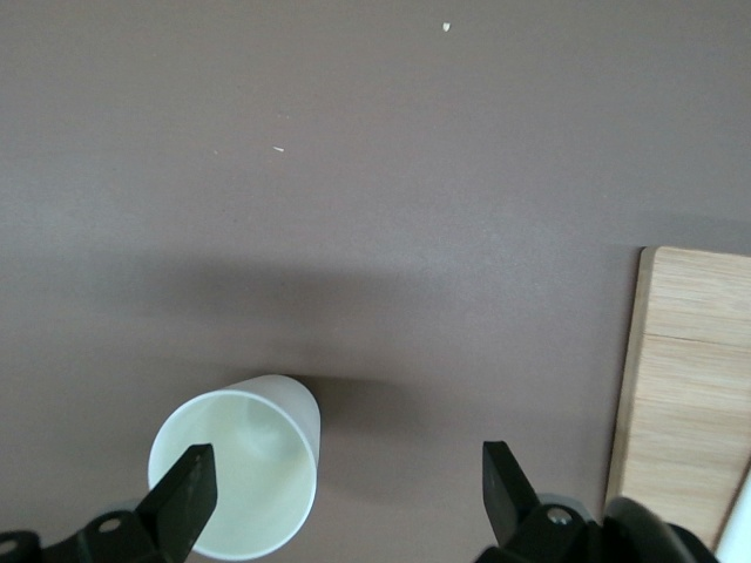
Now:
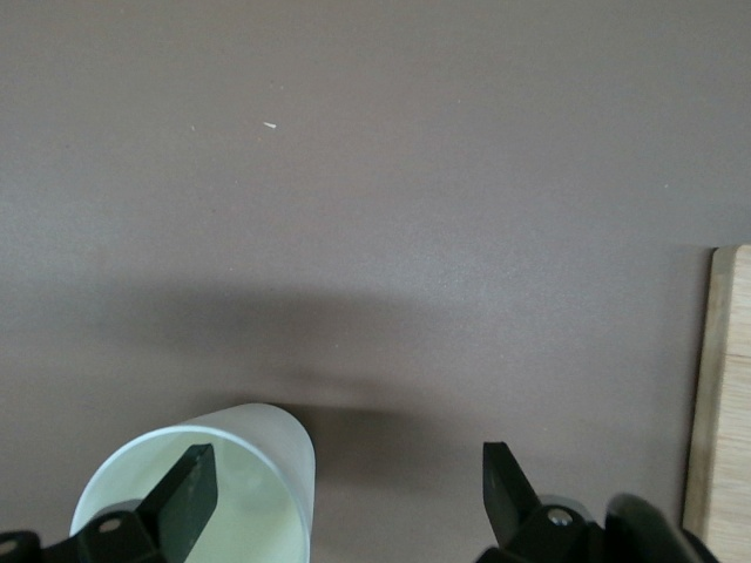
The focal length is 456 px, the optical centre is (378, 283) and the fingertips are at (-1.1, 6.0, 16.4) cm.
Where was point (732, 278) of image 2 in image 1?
[652, 273]
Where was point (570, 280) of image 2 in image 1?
[525, 274]
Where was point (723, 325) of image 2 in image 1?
[644, 311]
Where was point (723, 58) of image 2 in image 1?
[655, 88]
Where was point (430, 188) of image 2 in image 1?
[410, 200]
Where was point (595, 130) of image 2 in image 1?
[547, 150]
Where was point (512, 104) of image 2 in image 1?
[478, 129]
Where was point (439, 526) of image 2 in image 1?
[420, 469]
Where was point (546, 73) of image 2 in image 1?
[507, 101]
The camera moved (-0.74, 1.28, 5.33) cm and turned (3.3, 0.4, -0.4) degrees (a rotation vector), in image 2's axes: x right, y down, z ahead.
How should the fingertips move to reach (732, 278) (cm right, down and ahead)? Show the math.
Match in image 1: (652, 273)
Lens distortion: small
With the camera's turn undone = (652, 273) rotated by (-3.3, -0.4, 0.4) degrees = (648, 301)
Parallax in x = 648 − 732 = -84 px
Pixels from centre = 648 − 378 = 270 px
Depth = (focal length × move right − pixels from centre × move ahead) ÷ parallax = (456 × (-0.74) − 270 × 5.33) ÷ (-84) = (-337.44 − 1439.1) ÷ (-84) = -1776.54 ÷ (-84) = 21.1 cm
Right of the camera ≈ 16.6 cm
Down from the camera ≈ -0.2 cm
Offset = (right, down, depth) − fingertips = (16.6, -0.2, 21.1) − (-1.1, 6.0, 16.4) = (17.7, -6.2, 4.7) cm
Between the fingers? no
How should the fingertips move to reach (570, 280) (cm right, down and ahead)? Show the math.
Match in image 1: (525, 274)
Lens distortion: small
With the camera's turn undone = (525, 274) rotated by (-3.3, -0.4, 0.4) degrees = (522, 301)
Parallax in x = 522 − 570 = -48 px
Pixels from centre = 522 − 378 = 144 px
Depth = (focal length × move right − pixels from centre × move ahead) ÷ parallax = (456 × (-0.74) − 144 × 5.33) ÷ (-48) = (-337.44 − 767.52) ÷ (-48) = -1104.96 ÷ (-48) = 23.0 cm
Right of the camera = (x − centre x) × depth ÷ focal length = (570 − 378) × 23.0 ÷ 456 = 9.7 cm
Down from the camera = (y − centre y) × depth ÷ focal length = (280 − 283) × 23.0 ÷ 456 = -0.2 cm
Offset = (right, down, depth) − fingertips = (9.7, -0.2, 23.0) − (-1.1, 6.0, 16.4) = (10.8, -6.2, 6.6) cm
Between the fingers? no
